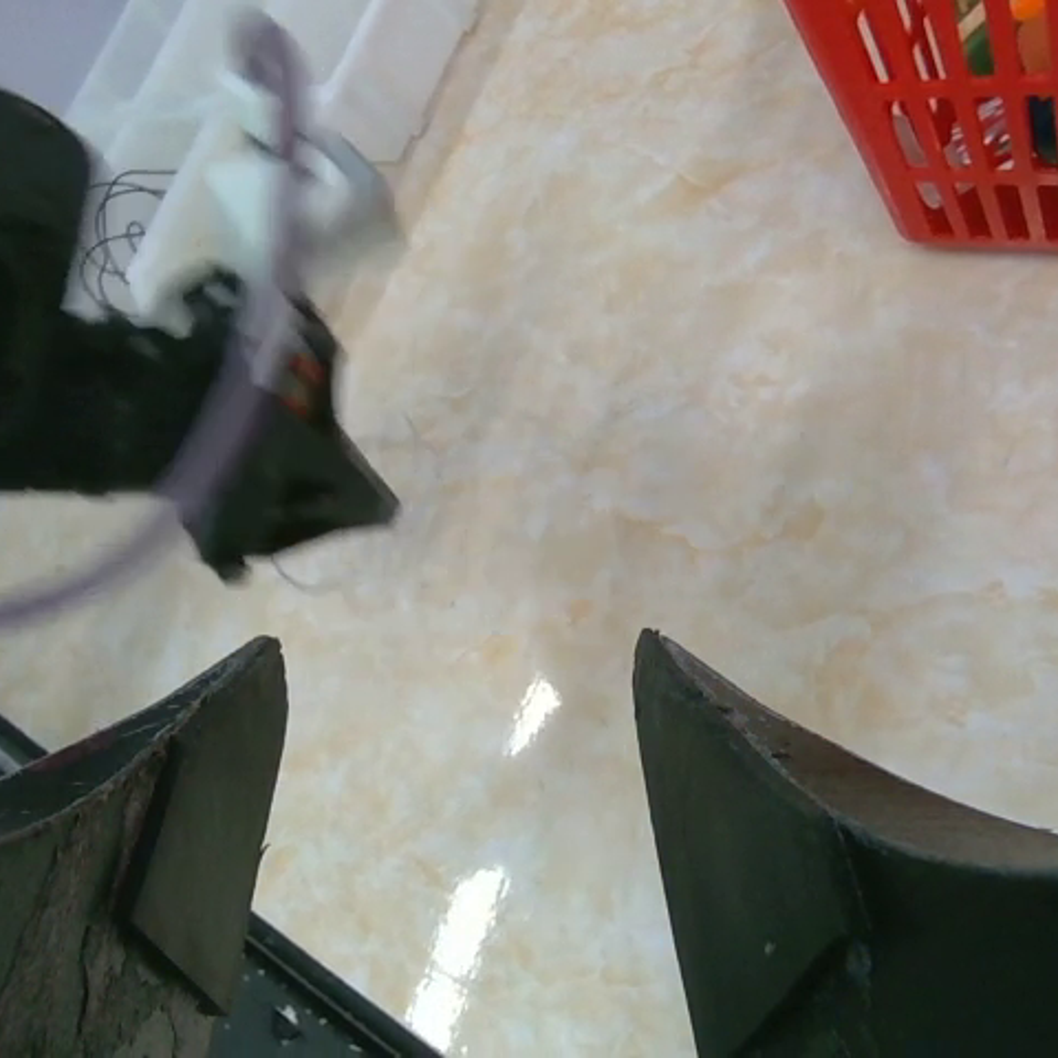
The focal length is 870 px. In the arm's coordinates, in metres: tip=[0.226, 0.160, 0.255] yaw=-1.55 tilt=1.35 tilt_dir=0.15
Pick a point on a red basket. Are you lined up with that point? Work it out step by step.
Red basket: at (970, 144)
Where the gripper would land if lowered vertically: (785, 815)
Gap right in the picture: about 0.118 m
Gap up in the picture: about 0.210 m
Picture right, in the arm's axes = (cos(yaw), sin(yaw)) = (cos(-1.55), sin(-1.55)) = (0.021, -1.000)
Picture up, in the arm's axes = (-sin(yaw), cos(yaw)) = (1.000, 0.021)
Move = gap right * picture right + gap up * picture up = 0.118 * (0.021, -1.000) + 0.210 * (1.000, 0.021) = (0.212, -0.114) m
New position = tip + move = (0.226, 0.160) + (0.212, -0.114) = (0.438, 0.046) m
Length of the move = sqrt(0.212^2 + (-0.114)^2) = 0.241 m
Lined up (within 0.02 m)? 0.241 >= 0.02, so no
